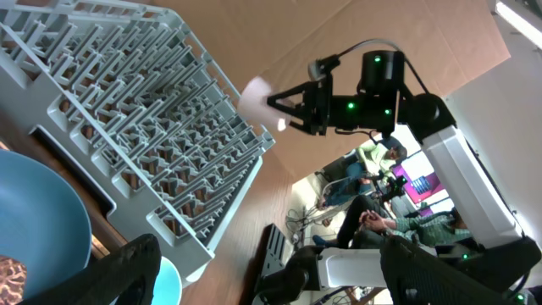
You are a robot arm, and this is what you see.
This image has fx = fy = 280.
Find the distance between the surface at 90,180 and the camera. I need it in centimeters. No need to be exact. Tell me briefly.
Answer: The surface at 90,180 appears at a camera distance of 38 centimeters.
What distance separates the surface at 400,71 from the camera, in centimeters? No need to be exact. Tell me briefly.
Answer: The depth of the surface at 400,71 is 43 centimeters.
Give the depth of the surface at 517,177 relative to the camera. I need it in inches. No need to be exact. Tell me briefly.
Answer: The surface at 517,177 is at a depth of 138 inches.
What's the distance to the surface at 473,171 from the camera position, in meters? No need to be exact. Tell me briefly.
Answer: In this image, the depth of the surface at 473,171 is roughly 0.40 meters.
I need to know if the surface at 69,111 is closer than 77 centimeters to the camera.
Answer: Yes.
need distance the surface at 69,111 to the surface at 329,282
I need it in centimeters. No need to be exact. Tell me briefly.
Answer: The surface at 69,111 and the surface at 329,282 are 49 centimeters apart.
